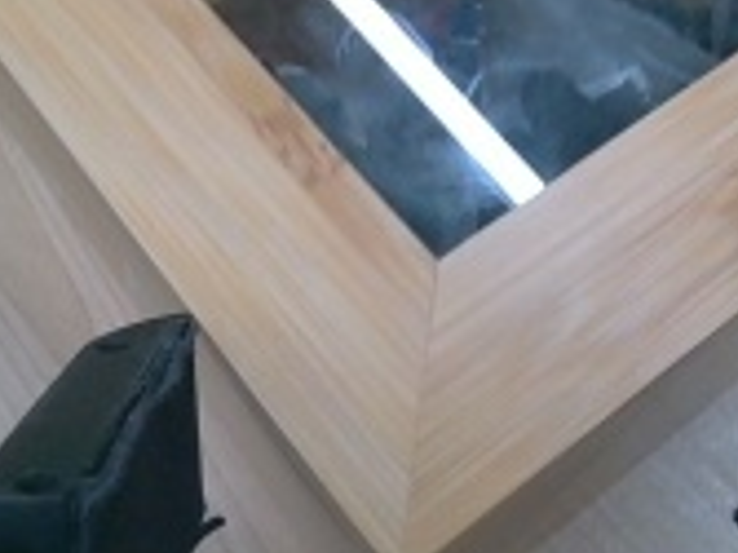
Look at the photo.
Which is further off, point (x=360, y=258) or point (x=404, y=64)? Of point (x=360, y=258) and point (x=404, y=64), the camera is farther from point (x=404, y=64).
For this image, determine the depth of point (x=156, y=387). Looking through the camera, point (x=156, y=387) is about 3.3 inches away.
Does point (x=589, y=382) or point (x=271, y=480) sit farther from the camera? Comparing how far point (x=589, y=382) and point (x=271, y=480) are from the camera, the farther is point (x=271, y=480).
5 inches: is the tea box at (x=497, y=329) farther than that from the camera? Return a boolean. False
